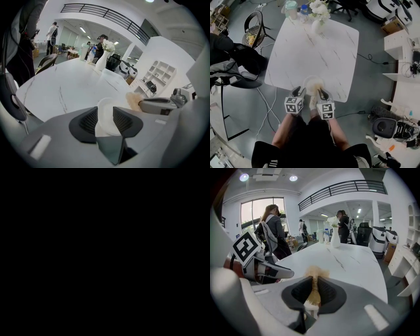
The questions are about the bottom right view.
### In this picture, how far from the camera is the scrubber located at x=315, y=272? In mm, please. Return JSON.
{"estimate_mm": 111}

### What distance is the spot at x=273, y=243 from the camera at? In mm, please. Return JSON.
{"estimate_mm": 508}

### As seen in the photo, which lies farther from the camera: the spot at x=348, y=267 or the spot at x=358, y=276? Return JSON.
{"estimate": "spot at x=348, y=267"}

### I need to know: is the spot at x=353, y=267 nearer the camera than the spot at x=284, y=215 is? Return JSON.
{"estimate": true}

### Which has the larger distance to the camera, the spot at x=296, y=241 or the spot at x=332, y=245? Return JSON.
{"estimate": "spot at x=296, y=241"}

